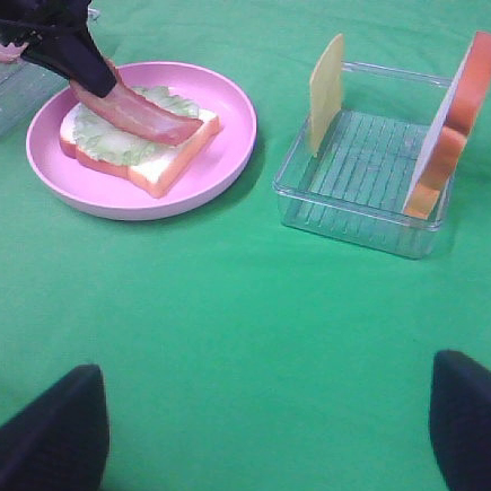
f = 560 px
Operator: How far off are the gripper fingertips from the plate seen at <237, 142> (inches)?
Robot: Around 17.0 inches, I'd say.
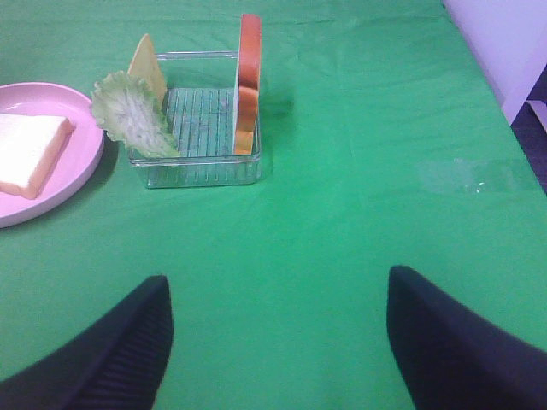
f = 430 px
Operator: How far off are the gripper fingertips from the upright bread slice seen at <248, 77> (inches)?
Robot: Around 12.5 inches, I'd say.
